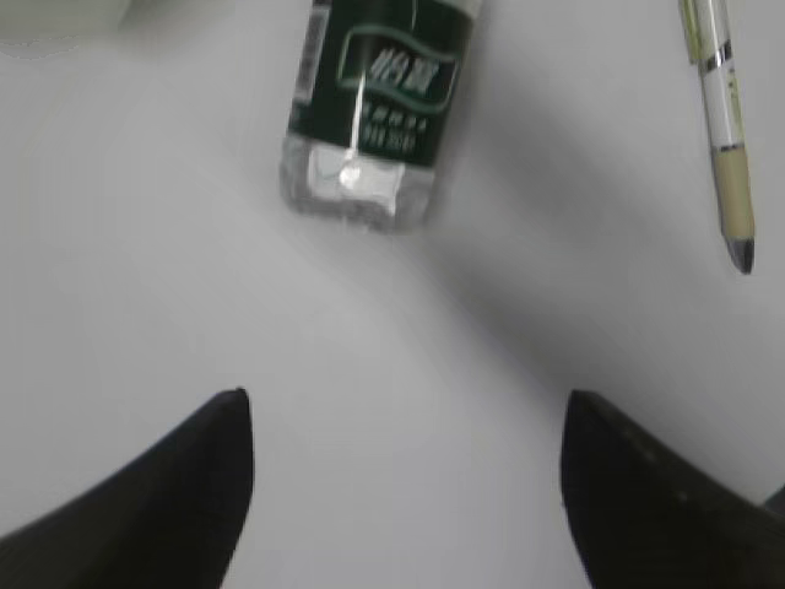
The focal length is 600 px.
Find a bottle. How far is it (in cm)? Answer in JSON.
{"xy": [383, 60], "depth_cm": 19.4}
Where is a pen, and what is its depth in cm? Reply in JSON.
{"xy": [707, 25], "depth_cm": 23.4}
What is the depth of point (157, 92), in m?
0.258
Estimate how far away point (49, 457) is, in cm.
30.2
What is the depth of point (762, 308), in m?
0.262
